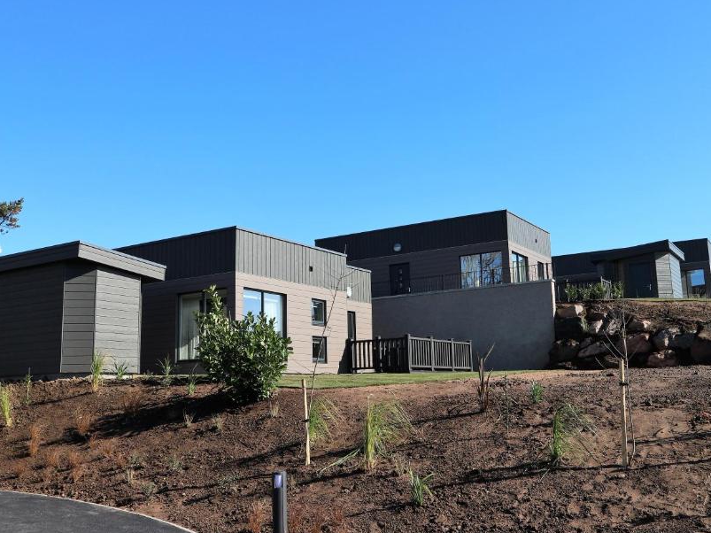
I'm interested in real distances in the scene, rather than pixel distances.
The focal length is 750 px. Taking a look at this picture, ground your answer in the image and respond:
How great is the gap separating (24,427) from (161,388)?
2725 millimetres

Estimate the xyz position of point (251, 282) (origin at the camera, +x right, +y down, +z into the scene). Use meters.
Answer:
(-3.06, 0.49, 22.23)

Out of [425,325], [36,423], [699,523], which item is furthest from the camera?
[425,325]

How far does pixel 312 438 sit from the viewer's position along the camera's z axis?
1233 centimetres

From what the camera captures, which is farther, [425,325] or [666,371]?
[425,325]

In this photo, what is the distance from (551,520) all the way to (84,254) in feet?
42.4

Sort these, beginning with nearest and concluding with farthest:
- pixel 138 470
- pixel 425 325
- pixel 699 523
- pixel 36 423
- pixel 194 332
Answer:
pixel 699 523 < pixel 138 470 < pixel 36 423 < pixel 194 332 < pixel 425 325

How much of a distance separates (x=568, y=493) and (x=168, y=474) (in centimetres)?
622

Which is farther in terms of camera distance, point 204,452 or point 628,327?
point 628,327

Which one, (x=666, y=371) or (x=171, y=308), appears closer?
(x=666, y=371)

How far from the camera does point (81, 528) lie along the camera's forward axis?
385 inches

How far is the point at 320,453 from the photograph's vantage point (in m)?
12.0

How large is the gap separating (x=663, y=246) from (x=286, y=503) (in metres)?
29.8

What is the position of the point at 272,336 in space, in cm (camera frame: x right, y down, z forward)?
(-160, 134, 1445)

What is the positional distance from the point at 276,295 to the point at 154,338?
3864 mm

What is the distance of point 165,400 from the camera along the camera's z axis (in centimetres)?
1519

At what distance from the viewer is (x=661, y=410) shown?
11990 millimetres

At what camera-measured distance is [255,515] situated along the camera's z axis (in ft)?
32.8

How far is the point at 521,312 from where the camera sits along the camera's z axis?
90.1 feet

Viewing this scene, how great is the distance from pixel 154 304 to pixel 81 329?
482 centimetres

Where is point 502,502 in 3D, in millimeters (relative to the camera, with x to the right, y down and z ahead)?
(1936, 3106, 9796)

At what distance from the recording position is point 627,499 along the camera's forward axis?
941 centimetres

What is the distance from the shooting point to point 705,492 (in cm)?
929
